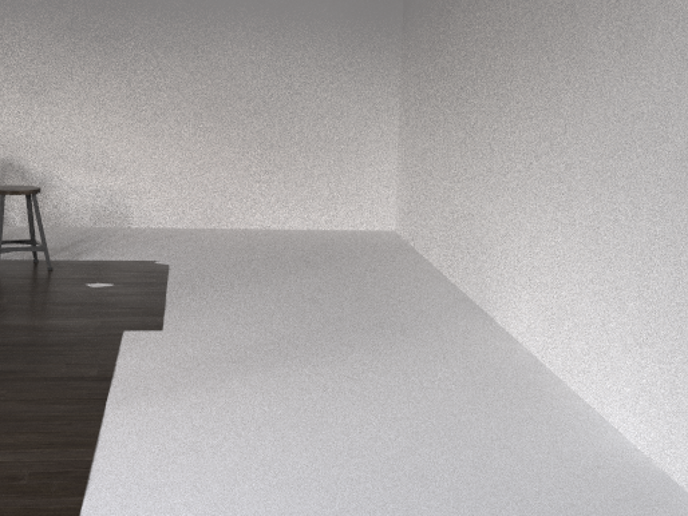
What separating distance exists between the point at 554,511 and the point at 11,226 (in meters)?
6.70

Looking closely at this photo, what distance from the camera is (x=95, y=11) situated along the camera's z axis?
9351mm

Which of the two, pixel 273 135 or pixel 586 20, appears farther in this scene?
pixel 273 135

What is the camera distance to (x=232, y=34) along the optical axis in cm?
951

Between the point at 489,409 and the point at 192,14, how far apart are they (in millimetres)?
5494

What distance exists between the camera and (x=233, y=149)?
9.66 m

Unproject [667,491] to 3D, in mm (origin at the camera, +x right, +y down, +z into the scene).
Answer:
(1113, 804, 4010)

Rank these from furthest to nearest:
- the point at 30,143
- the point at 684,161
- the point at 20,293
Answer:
the point at 30,143, the point at 20,293, the point at 684,161

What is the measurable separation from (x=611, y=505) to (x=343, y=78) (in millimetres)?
6299

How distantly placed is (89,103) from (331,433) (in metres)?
5.60

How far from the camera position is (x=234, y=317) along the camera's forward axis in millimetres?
6516

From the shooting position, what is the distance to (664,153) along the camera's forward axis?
13.9 feet

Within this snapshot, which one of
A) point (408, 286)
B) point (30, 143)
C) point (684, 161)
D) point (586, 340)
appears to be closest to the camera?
point (684, 161)

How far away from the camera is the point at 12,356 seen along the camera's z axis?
558cm

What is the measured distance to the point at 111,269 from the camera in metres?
7.82

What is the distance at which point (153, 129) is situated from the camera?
9554 mm

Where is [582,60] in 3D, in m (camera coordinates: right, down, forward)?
(1.05, -0.86, 5.17)

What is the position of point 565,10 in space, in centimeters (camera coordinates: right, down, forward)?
(102, -114, 542)

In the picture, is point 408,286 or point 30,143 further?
point 30,143

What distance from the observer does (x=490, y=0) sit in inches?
268

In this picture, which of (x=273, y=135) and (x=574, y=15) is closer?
(x=574, y=15)

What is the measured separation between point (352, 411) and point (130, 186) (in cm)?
520

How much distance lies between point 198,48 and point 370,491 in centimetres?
617
